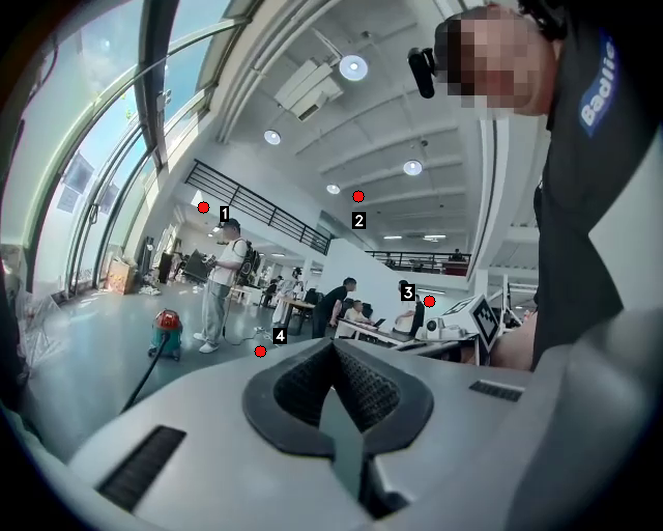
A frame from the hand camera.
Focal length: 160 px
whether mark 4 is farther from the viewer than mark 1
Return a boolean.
False

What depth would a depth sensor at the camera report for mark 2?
Maybe 24.3 feet.

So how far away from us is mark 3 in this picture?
18.6 feet, roughly.

